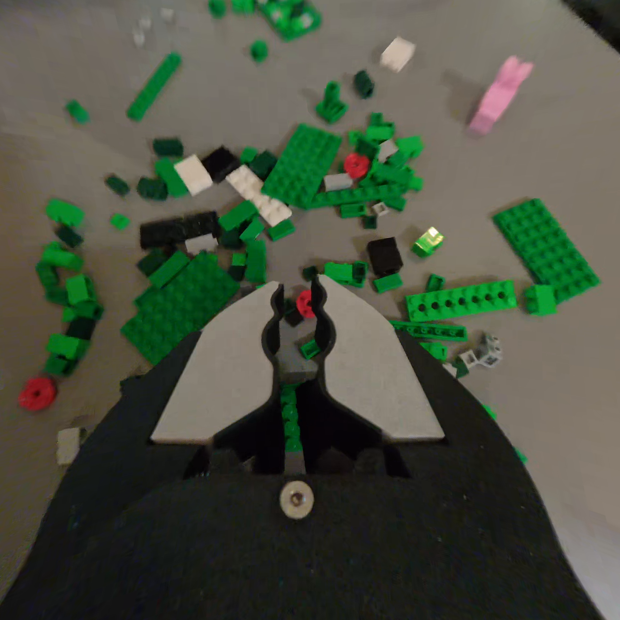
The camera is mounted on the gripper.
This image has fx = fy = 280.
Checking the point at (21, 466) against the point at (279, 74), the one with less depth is the point at (21, 466).
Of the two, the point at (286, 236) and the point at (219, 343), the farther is the point at (286, 236).
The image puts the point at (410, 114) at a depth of 20.5 centimetres.
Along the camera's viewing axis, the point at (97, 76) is 20.3 centimetres out.
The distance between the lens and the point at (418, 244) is 17.2 centimetres.
